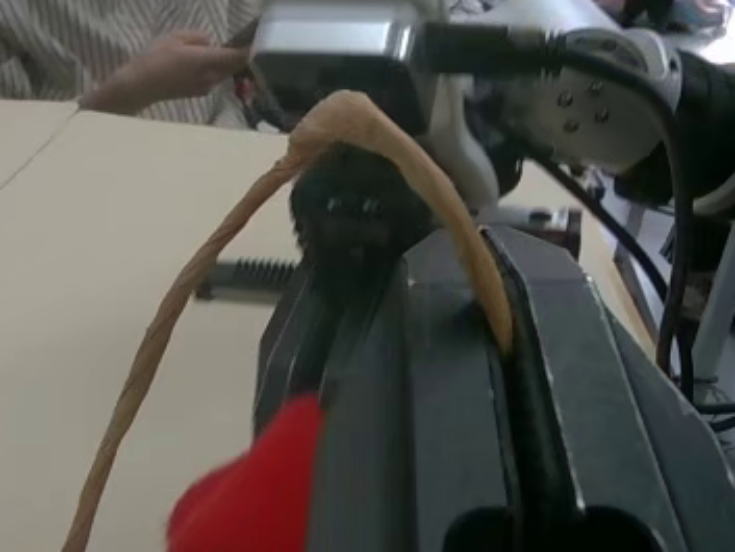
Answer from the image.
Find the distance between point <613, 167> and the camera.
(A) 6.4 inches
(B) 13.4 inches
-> (B) 13.4 inches
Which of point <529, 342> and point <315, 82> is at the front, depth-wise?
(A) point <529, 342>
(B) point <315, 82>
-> (A) point <529, 342>
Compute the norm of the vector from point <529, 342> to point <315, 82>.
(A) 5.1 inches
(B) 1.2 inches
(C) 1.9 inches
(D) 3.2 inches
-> (A) 5.1 inches
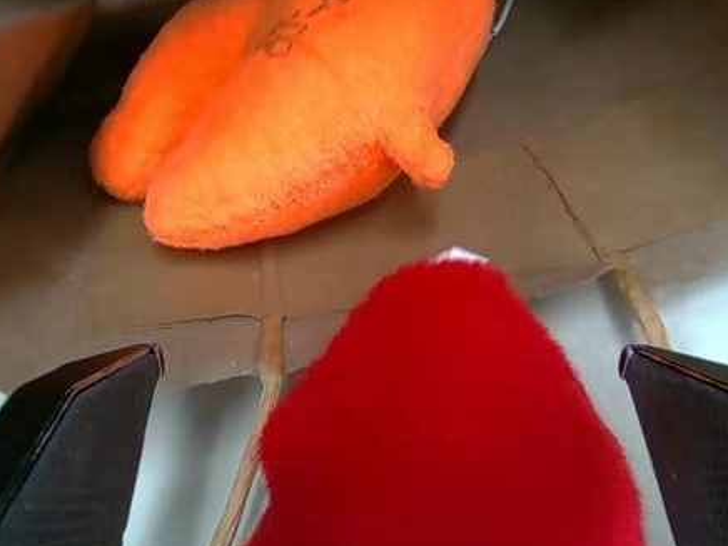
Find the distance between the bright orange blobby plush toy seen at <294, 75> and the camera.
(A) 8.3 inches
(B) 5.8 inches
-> (B) 5.8 inches
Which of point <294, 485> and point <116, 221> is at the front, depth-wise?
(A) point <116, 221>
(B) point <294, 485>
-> (B) point <294, 485>
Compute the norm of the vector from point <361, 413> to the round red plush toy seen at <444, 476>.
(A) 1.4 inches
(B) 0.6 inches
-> (B) 0.6 inches
